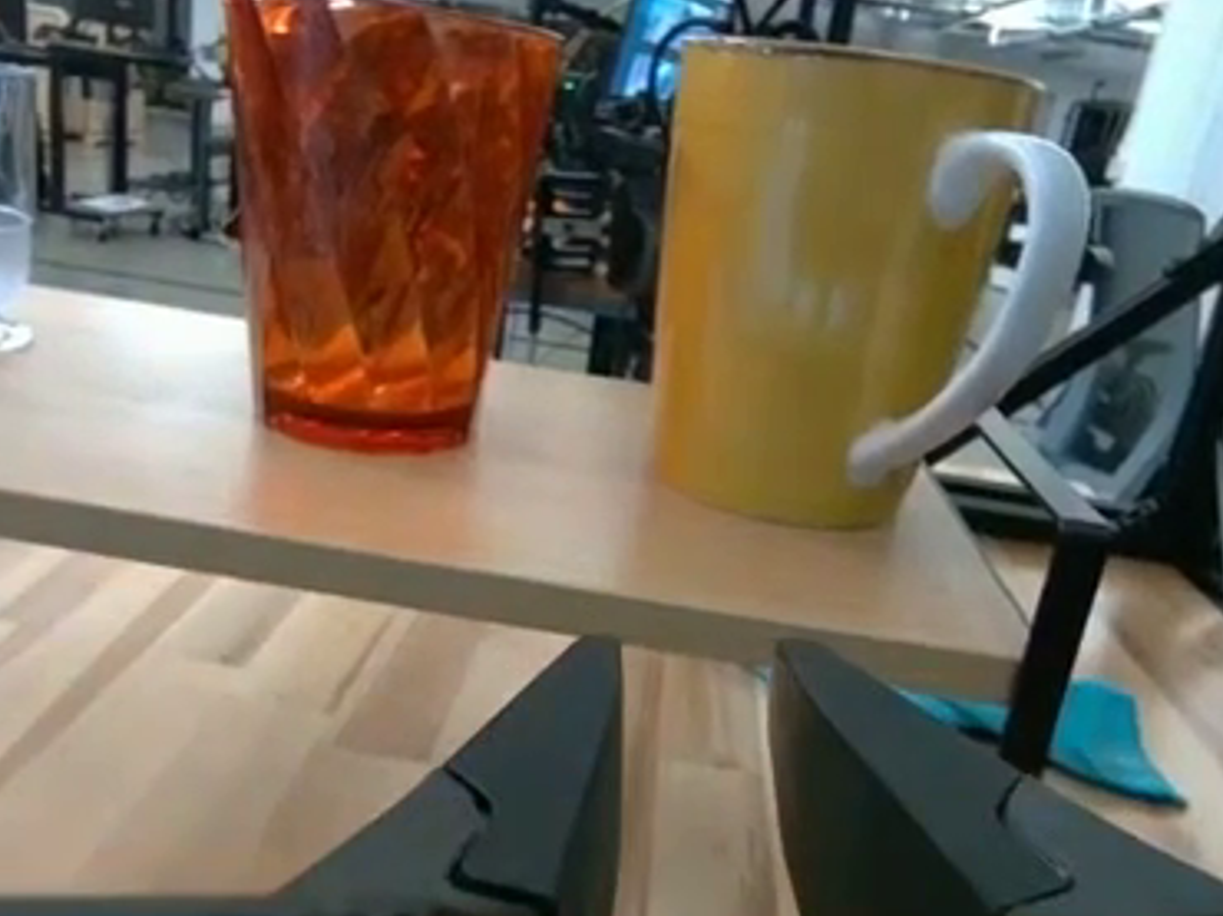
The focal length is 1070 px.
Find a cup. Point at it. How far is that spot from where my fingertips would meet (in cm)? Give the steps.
Where the fingertips would meet: at (714, 692), depth ≈ 11.0 cm
Cup: at (847, 153), depth ≈ 24.8 cm
Forward = object depth - fingertip depth = 24.8 - 11.0 = 13.8 cm
Right of the fingertips ≈ 4.4 cm
Down from the fingertips ≈ -10.0 cm
Straight-line distance = √(forward² + right² + down²) = √(13.8² + 4.4² + (-10.0)²) = 17.6 cm
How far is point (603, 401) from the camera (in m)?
0.376
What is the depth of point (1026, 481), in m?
0.248
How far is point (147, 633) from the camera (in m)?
0.475
